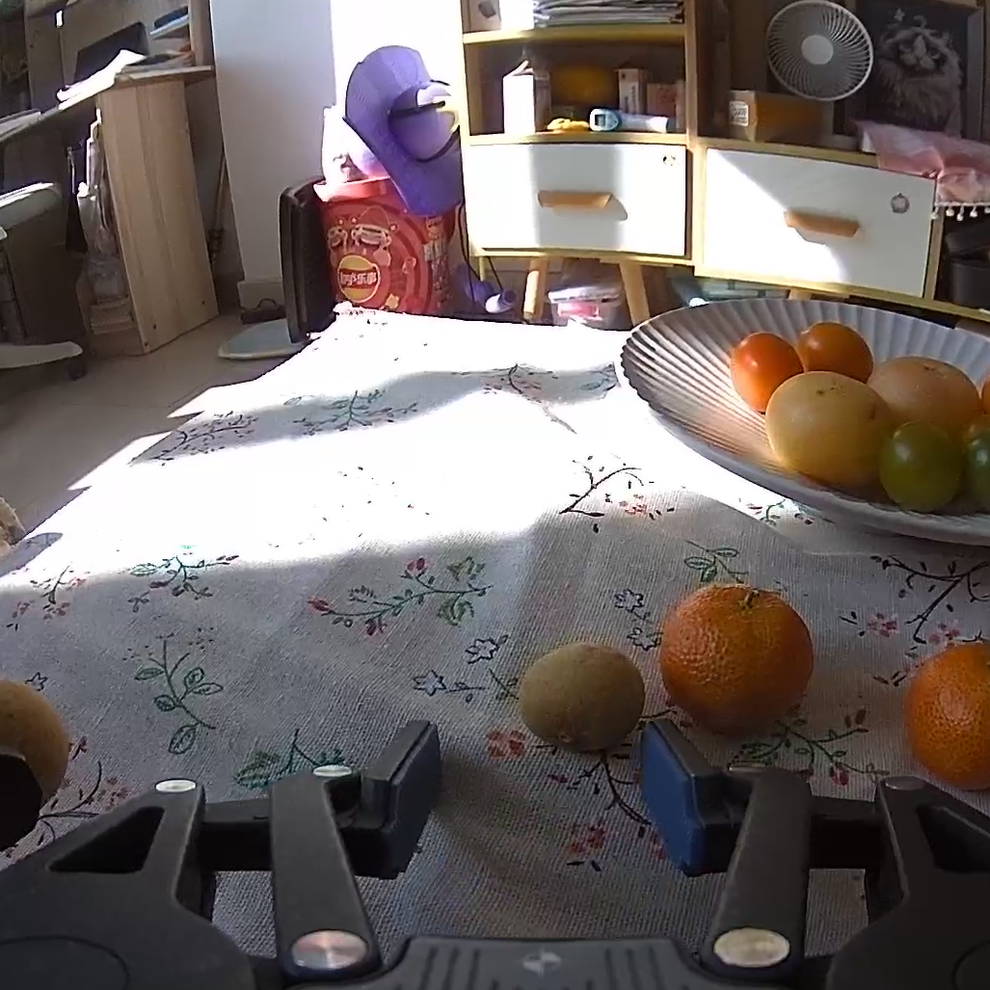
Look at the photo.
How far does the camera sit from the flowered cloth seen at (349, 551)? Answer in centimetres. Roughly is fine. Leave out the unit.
23

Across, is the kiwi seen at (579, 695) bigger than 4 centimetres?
No

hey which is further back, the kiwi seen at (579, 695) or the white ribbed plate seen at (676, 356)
white ribbed plate

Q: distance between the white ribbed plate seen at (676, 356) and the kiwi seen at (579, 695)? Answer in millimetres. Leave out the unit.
179

